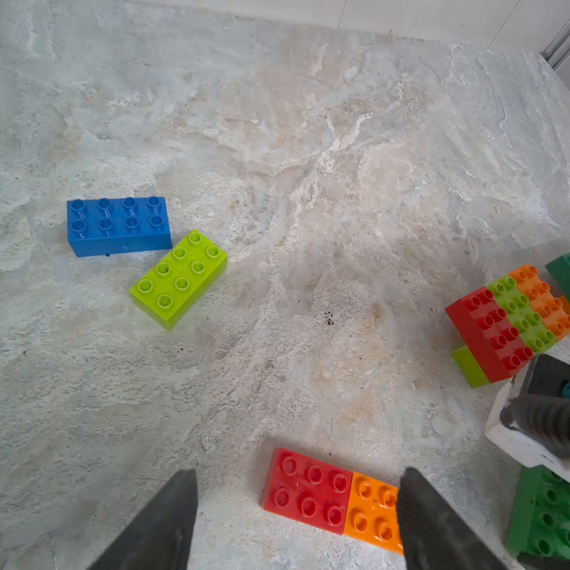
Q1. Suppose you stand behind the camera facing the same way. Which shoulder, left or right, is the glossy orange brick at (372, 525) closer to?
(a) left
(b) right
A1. b

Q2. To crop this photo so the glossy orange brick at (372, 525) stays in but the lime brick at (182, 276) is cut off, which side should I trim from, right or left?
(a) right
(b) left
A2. b

